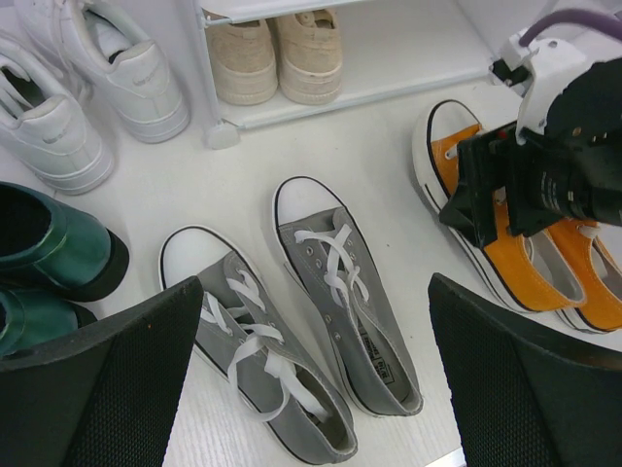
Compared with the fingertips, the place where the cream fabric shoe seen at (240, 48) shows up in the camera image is higher.
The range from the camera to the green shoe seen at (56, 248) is 29 centimetres.
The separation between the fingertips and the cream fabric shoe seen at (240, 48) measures 35 centimetres.
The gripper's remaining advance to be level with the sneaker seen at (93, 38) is 33 centimetres.
